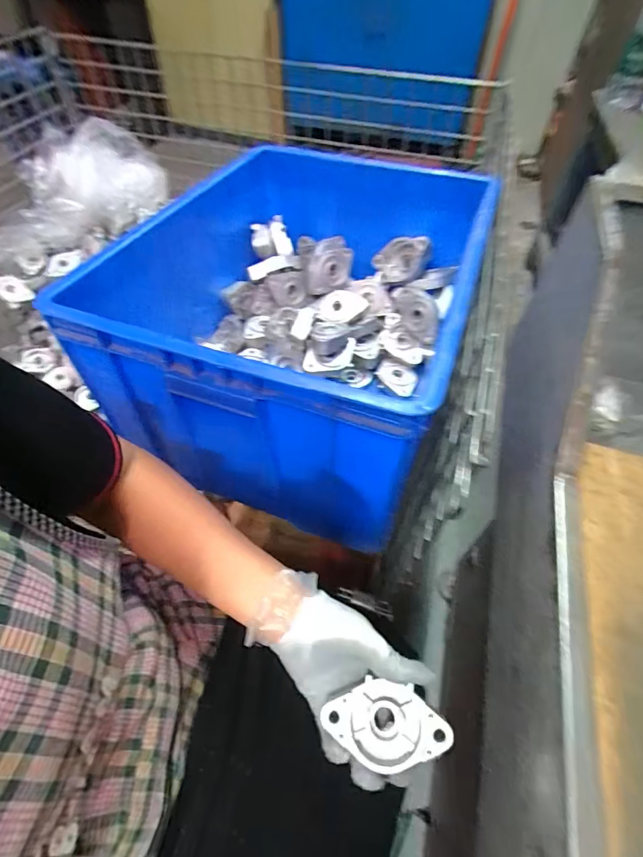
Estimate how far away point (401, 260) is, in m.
0.720
